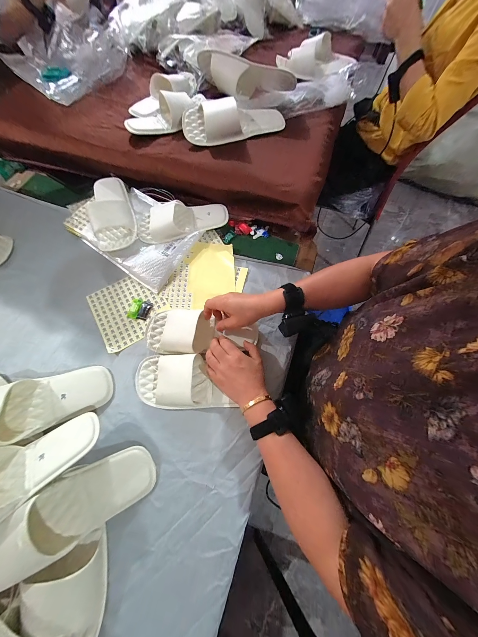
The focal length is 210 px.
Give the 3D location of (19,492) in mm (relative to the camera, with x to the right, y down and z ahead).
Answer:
(-304, 241, 292)

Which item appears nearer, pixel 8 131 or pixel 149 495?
pixel 149 495

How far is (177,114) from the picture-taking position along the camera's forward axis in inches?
22.19

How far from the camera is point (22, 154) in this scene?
63.0cm

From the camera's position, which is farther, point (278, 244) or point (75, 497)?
point (278, 244)

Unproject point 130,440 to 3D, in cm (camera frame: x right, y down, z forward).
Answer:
(-20.2, 22.7, 39.2)

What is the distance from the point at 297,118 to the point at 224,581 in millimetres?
1032

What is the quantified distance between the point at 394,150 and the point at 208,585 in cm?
120.4

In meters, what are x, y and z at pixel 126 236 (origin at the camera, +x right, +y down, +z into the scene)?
(-0.283, -0.205, 0.531)

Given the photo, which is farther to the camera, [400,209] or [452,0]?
[400,209]

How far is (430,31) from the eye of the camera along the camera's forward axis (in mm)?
570

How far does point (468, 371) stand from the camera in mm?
178

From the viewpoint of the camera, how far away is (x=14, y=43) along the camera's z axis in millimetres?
765

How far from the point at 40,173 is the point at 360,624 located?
1.163m

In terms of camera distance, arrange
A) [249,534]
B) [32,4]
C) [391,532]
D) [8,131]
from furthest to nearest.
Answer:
[249,534] → [32,4] → [8,131] → [391,532]

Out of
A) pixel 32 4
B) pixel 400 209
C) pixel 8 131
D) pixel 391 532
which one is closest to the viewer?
pixel 391 532

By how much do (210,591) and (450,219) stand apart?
2185 mm

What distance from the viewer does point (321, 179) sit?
53.2 cm

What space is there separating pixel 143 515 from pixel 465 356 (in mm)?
497

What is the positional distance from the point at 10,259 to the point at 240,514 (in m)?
0.792

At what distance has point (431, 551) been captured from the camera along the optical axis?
0.554 feet

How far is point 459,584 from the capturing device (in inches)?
5.94

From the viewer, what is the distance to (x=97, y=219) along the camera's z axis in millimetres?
508
